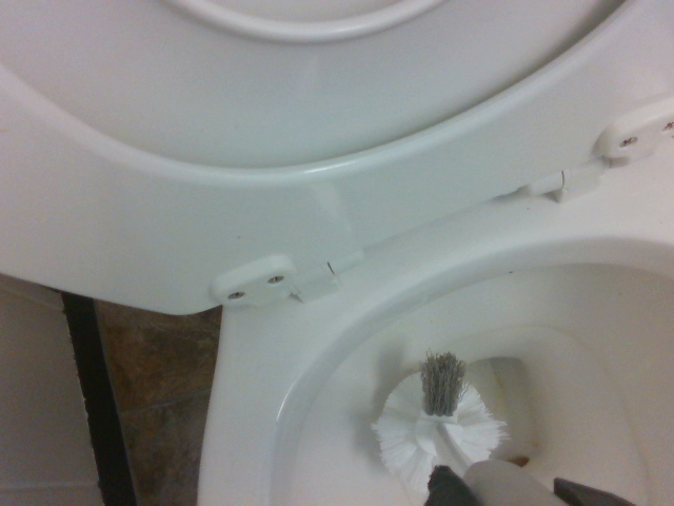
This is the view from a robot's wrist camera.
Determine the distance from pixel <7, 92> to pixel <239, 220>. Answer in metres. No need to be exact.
0.10
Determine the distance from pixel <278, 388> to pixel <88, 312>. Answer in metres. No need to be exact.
0.48
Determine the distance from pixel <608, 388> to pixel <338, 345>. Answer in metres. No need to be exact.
0.23
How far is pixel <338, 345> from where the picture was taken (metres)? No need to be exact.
0.34
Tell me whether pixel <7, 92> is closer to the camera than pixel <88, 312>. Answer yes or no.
yes
